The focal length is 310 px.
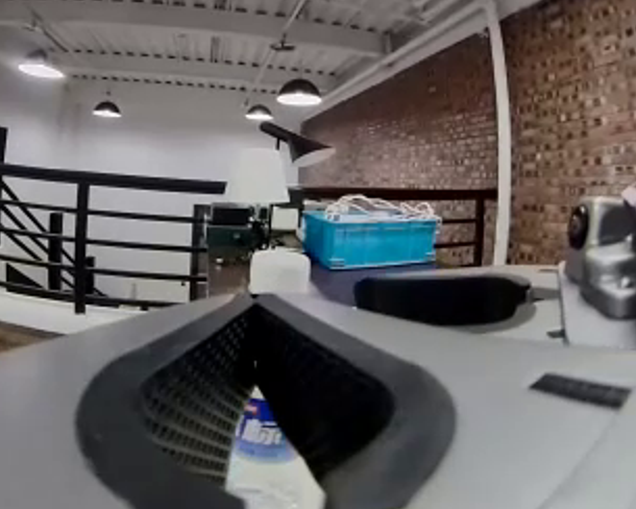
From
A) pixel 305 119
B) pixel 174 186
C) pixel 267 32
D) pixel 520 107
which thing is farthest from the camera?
pixel 305 119

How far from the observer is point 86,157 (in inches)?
147.76

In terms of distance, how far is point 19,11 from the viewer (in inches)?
63.36

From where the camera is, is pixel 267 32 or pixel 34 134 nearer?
pixel 267 32

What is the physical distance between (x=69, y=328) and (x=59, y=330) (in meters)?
0.074

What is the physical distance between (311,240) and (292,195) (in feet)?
1.359

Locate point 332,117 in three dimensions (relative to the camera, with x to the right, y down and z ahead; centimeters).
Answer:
(29.7, -209.6, 468.8)

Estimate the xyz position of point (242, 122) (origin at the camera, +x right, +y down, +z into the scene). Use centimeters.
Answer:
(-112.3, -202.6, 449.3)

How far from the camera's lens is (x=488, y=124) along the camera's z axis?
2.329m

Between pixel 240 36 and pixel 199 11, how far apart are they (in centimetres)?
53.7

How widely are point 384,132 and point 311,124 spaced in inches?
76.98

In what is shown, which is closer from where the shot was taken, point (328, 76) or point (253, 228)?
point (253, 228)

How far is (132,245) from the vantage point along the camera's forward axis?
152.2 centimetres

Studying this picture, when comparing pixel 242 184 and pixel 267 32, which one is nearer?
pixel 242 184

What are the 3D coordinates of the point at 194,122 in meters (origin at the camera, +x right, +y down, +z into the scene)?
(-1.848, -1.969, 4.245)

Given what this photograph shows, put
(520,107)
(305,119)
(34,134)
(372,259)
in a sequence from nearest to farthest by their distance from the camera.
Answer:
(372,259) → (520,107) → (34,134) → (305,119)

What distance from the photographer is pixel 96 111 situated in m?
3.482

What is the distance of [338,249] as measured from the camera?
97.5 centimetres

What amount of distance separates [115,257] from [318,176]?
363.0 cm

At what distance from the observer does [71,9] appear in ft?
6.189

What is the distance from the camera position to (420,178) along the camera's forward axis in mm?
3148

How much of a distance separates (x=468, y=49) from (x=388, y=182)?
1.655 metres

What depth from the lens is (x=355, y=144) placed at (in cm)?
414.1
